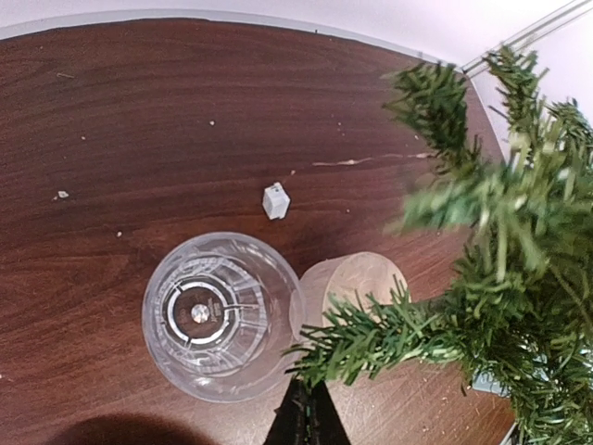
Is the spot at (x=289, y=342) nearer to the point the photo was taken from than the spot at (x=379, y=241)? Answer yes or no. yes
The spot at (x=388, y=19) — depth? No need to be exact. around 397 millimeters
How far does the spot at (x=253, y=328) lie from the point of view of this shot? No need to be exact. around 200 millimeters
What distance separates the spot at (x=126, y=326) from the camera? No need to be exact. around 188 millimeters
How far is the spot at (x=105, y=223) away from the spot at (x=232, y=237)? No need to be exact. around 118 millimeters
I'd like the distance from the camera to the spot at (x=105, y=223). No need to be exact. around 195 millimeters
Need depth of the spot at (x=232, y=237) from the camera. No need to be exact. around 150 millimeters
